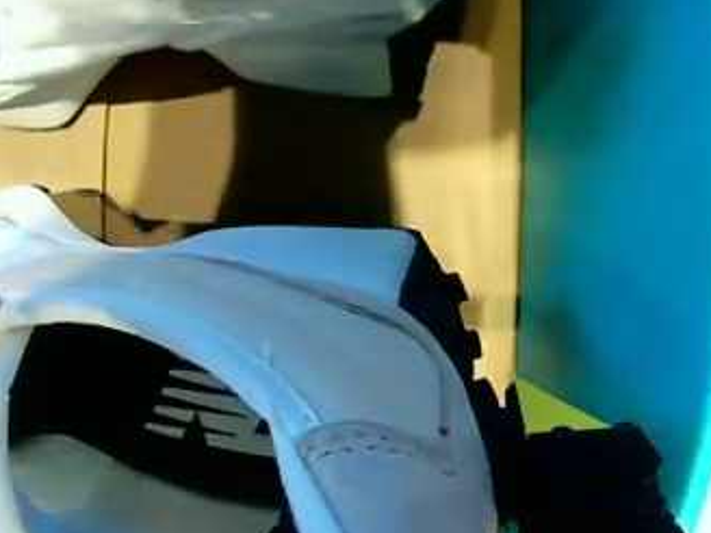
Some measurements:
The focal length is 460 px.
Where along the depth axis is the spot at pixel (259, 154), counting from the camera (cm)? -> Estimated at 20.5 centimetres.
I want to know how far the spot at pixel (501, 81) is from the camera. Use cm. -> I'd say 19.8 centimetres.
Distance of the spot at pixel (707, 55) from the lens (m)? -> I'd say 0.076 metres.
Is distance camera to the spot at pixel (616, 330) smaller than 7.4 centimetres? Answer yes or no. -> No
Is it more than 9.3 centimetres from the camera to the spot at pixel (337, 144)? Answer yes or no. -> Yes
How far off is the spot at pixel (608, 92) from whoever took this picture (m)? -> The spot at pixel (608, 92) sits about 0.125 metres away.
